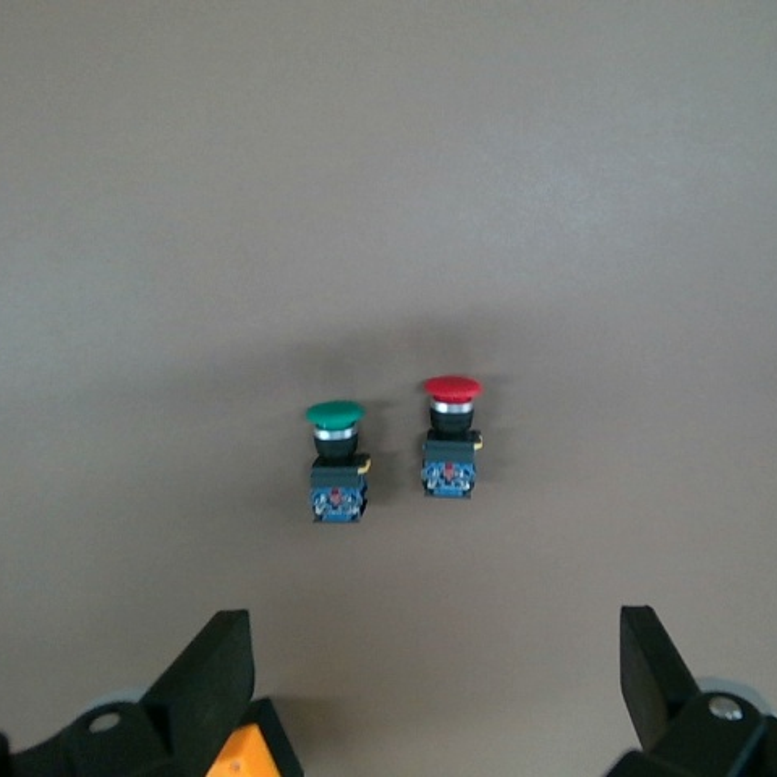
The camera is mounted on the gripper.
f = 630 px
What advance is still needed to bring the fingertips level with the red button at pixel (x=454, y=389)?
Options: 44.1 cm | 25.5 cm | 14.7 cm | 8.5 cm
25.5 cm
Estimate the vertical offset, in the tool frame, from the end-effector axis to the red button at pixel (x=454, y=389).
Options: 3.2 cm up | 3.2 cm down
3.2 cm up
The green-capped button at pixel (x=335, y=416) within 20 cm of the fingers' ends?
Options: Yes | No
No
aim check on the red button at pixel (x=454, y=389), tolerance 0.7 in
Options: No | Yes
No
